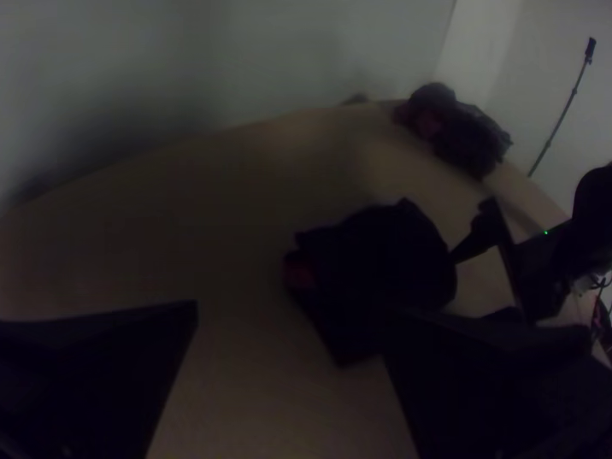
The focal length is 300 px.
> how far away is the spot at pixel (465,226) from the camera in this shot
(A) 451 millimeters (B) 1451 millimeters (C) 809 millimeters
(A)
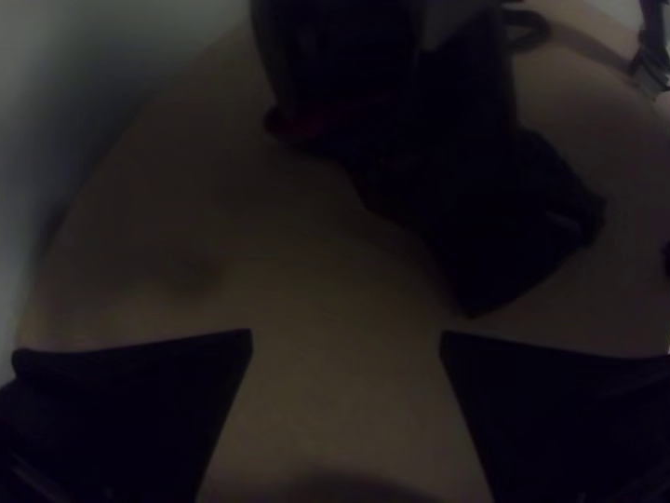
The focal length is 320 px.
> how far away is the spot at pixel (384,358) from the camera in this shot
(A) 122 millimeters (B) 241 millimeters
(B)
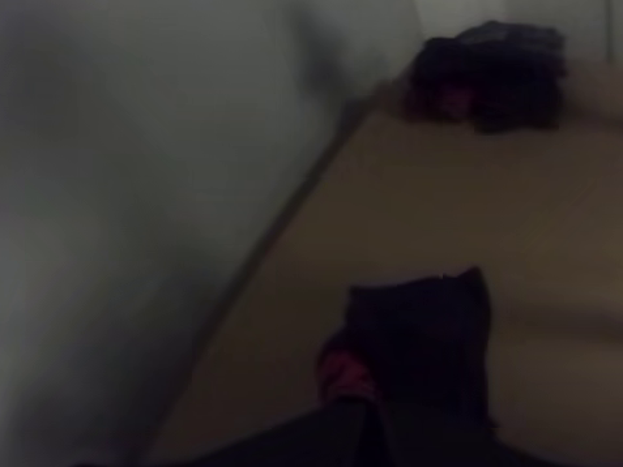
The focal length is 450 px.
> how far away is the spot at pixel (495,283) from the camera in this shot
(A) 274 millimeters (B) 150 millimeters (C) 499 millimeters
(C)
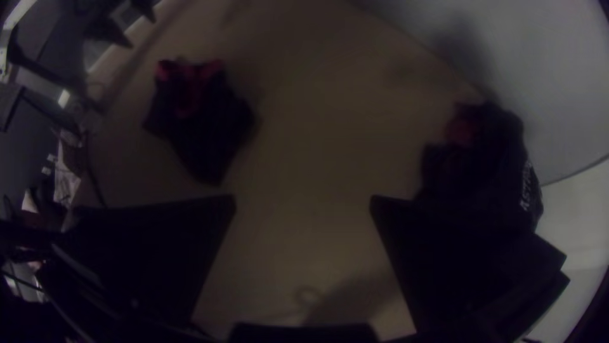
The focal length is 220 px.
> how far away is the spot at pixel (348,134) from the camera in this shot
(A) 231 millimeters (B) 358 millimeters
(B)
